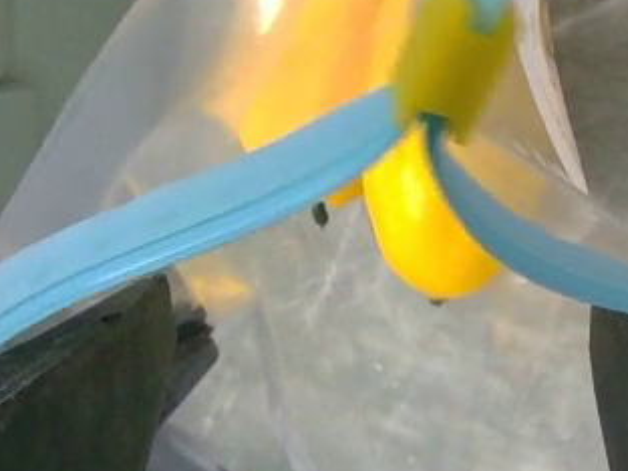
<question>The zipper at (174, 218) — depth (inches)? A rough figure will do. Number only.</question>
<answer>5</answer>
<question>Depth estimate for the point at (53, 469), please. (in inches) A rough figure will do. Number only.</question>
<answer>4</answer>
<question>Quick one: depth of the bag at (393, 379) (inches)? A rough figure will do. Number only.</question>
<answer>16</answer>
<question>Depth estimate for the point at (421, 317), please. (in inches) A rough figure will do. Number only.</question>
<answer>15</answer>
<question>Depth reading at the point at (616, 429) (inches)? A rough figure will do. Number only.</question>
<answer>5</answer>
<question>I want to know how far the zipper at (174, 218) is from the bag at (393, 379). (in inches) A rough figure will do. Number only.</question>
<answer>11</answer>
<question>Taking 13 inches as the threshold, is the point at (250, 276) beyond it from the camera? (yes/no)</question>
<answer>Yes.</answer>
